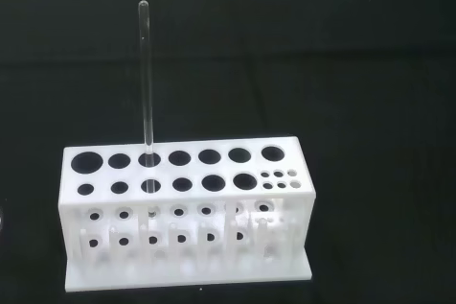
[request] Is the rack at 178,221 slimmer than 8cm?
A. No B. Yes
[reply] A. No
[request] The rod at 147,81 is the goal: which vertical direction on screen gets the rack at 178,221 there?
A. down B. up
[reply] B. up
